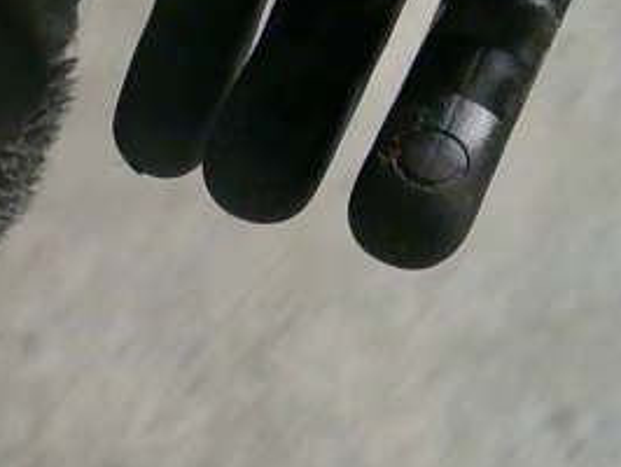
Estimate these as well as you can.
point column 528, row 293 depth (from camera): 711 mm
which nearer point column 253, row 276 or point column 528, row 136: Point column 253, row 276
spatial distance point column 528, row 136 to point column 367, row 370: 237 mm
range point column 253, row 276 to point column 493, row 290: 181 mm
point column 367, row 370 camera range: 647 mm
